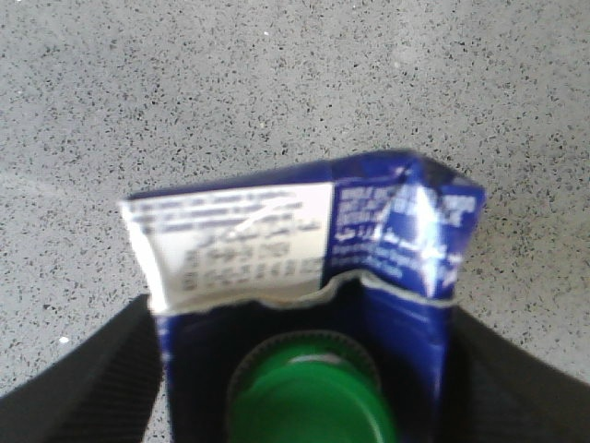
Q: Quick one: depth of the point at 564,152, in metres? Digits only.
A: 0.286
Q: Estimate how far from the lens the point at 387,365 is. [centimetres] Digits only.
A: 9.2
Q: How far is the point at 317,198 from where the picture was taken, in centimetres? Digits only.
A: 8.5
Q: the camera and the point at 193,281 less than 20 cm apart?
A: Yes
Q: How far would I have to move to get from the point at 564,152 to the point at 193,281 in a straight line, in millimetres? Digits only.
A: 279
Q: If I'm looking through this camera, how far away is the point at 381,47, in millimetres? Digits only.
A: 298
